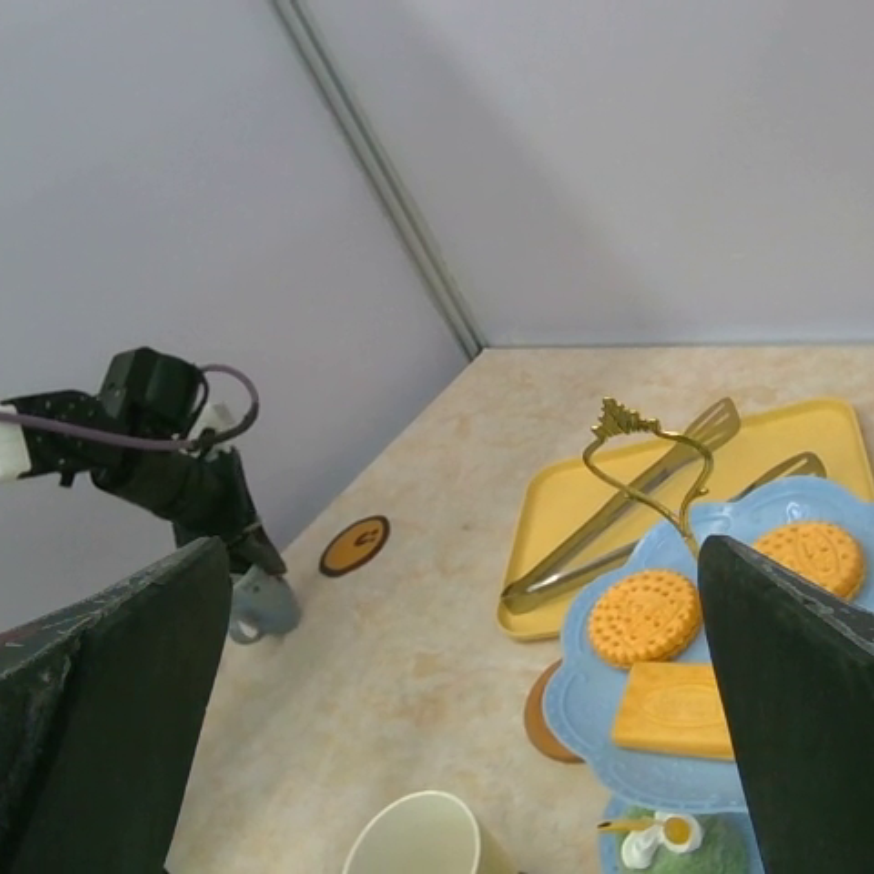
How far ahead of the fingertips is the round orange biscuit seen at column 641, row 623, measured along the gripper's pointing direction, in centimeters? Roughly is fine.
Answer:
Looks like 7 cm.
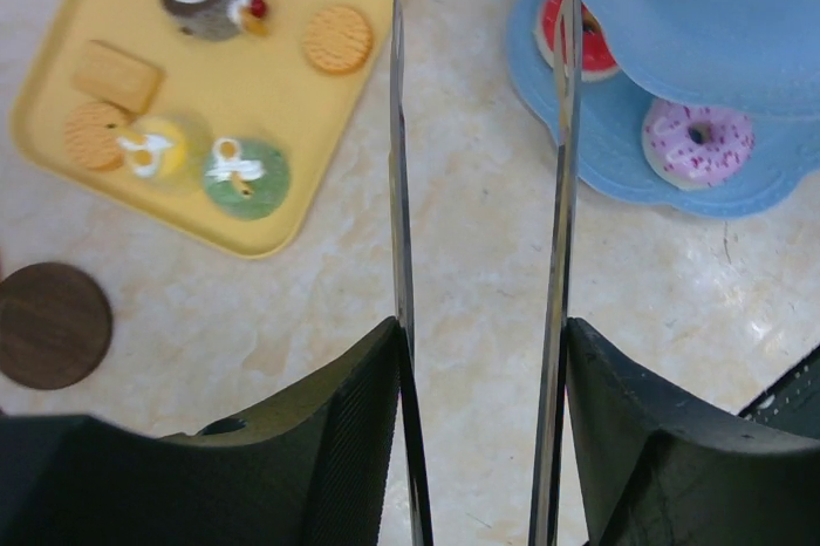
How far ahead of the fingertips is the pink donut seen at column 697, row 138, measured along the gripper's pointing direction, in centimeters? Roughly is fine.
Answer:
Looks like 19 cm.
